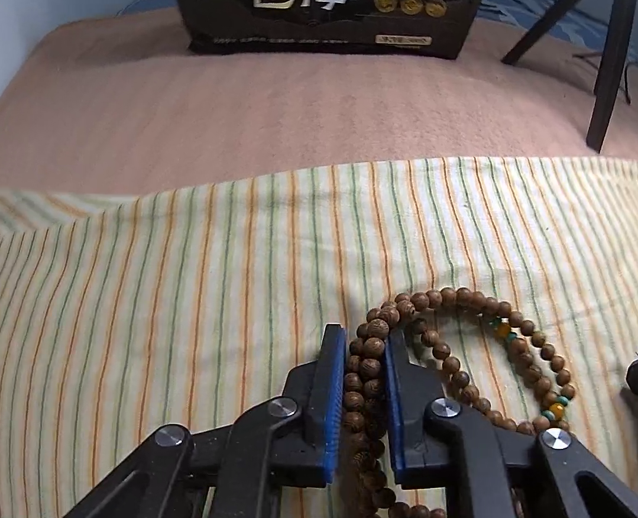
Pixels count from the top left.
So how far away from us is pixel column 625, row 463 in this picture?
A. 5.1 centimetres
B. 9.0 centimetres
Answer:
B
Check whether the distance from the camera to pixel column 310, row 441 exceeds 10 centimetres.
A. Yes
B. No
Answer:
B
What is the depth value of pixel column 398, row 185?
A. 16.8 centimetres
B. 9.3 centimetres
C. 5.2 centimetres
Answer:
A
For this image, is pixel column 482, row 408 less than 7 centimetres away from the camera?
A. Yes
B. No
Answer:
B
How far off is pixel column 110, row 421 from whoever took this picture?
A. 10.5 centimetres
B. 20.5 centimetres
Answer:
A
